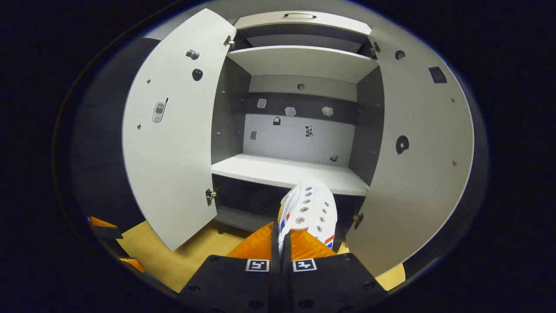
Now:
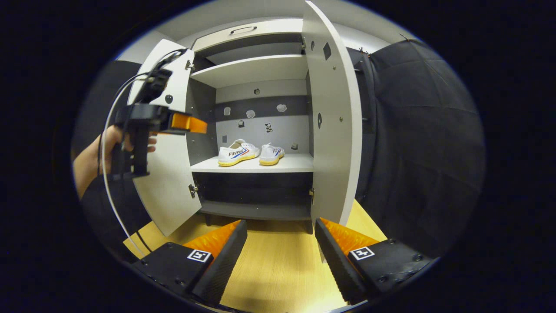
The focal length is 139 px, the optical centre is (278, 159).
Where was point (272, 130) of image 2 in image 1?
[312, 134]
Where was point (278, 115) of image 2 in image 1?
[322, 119]
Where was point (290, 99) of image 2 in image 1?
[338, 103]
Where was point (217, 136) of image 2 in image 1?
[245, 131]
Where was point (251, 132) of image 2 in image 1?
[286, 133]
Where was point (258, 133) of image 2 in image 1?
[295, 135]
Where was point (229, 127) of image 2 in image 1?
[261, 122]
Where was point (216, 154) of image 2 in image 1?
[240, 152]
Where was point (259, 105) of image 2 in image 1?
[302, 103]
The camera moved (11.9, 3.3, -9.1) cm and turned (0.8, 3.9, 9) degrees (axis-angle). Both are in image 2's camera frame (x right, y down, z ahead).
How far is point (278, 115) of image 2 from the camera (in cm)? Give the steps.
In image 1: (322, 119)
Lens distortion: too large to triangulate
Estimated depth ≈ 65.7 cm
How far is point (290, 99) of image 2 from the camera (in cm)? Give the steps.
In image 1: (338, 103)
Lens distortion: too large to triangulate
Estimated depth ≈ 62.8 cm
